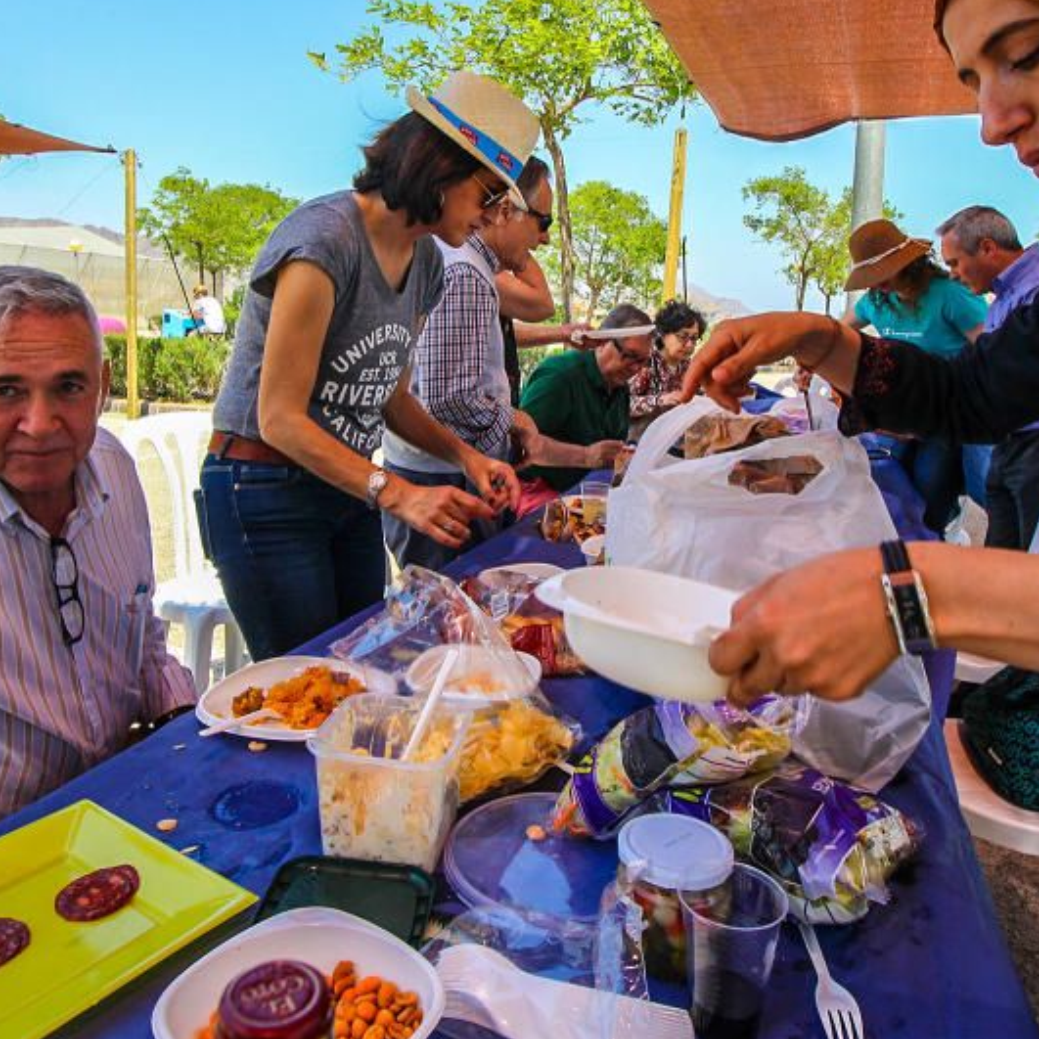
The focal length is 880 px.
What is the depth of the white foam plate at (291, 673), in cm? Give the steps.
Edges: (202, 695), (397, 695)
Actual size ≈ 37.4 cm
Apparent size = 397 - 202 = 195 px
Distance from the camera = focal length * actual size / apparent size = 880 * 37.4 / 195 = 168.8 cm
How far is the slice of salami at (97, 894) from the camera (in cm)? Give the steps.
Edges: (56, 912), (139, 876)
Actual size ≈ 11.4 cm
Apparent size = sqrt((139 - 56)^2 + (912 - 876)^2) = 90 px
Distance from the camera = focal length * actual size / apparent size = 880 * 11.4 / 90 = 111.5 cm
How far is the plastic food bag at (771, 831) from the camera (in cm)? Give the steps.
Edges: (683, 787), (858, 921)
Actual size ≈ 28.6 cm
Apparent size = sqrt((858 - 683)^2 + (921 - 787)^2) = 220 px
Distance from the camera = focal length * actual size / apparent size = 880 * 28.6 / 220 = 114.4 cm
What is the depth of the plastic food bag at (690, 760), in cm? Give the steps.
Edges: (557, 803), (794, 705)
Actual size ≈ 36.3 cm
Apparent size = sqrt((794 - 557)^2 + (803 - 705)^2) = 256 px
Distance from the camera = focal length * actual size / apparent size = 880 * 36.3 / 256 = 124.8 cm
